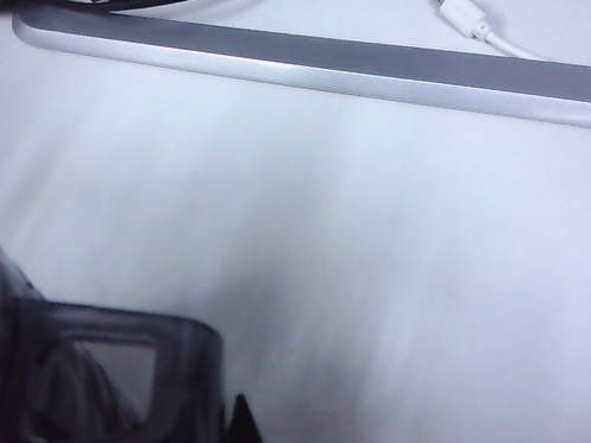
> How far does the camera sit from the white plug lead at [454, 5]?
21.1 centimeters
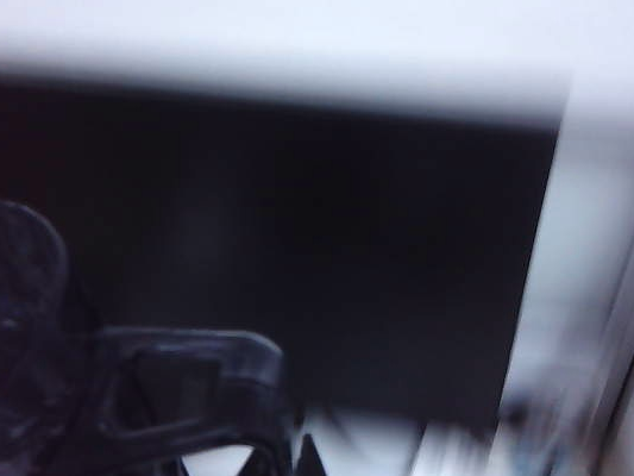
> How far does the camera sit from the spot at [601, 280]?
57.6 centimeters
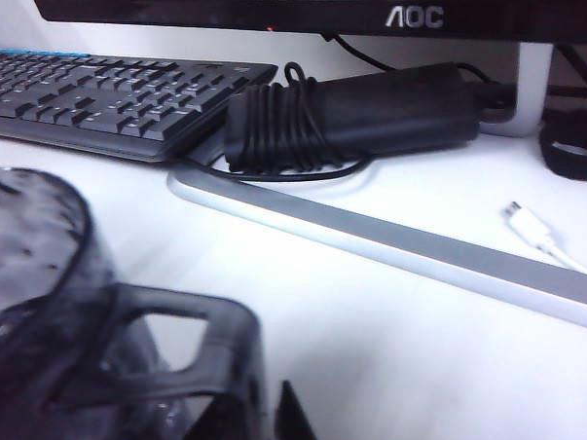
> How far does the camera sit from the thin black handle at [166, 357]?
18.1 centimeters
